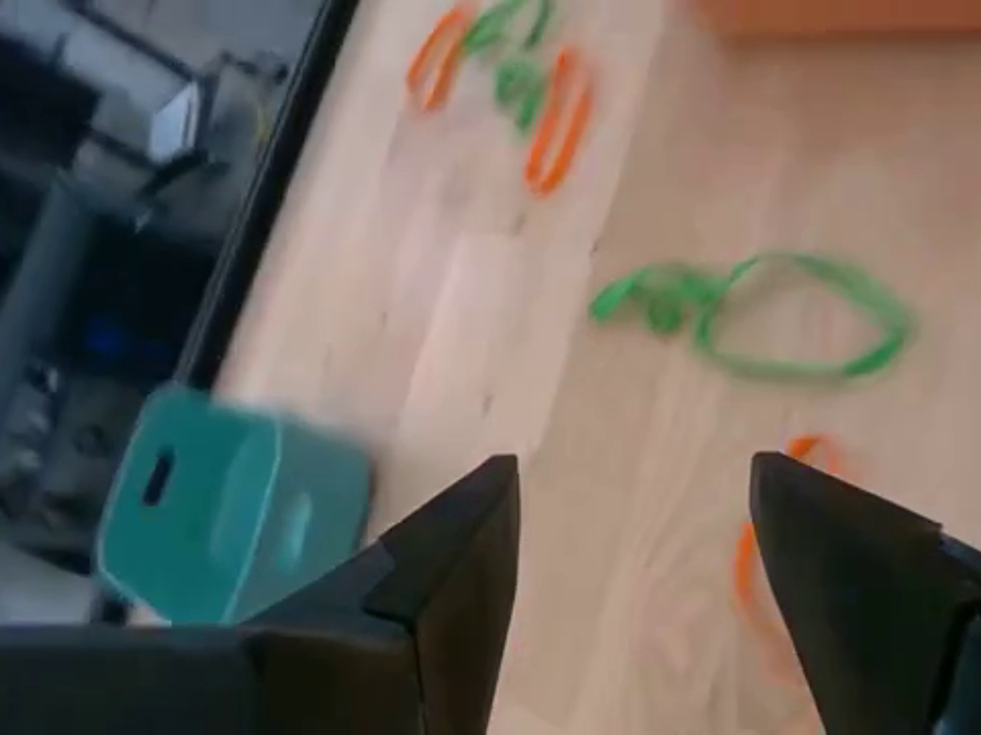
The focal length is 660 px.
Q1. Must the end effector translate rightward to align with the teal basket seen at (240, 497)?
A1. No.

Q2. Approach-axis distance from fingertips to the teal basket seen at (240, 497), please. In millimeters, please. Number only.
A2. 243

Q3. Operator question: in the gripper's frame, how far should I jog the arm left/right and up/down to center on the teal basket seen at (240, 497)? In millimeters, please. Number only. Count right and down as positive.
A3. (-205, 146)

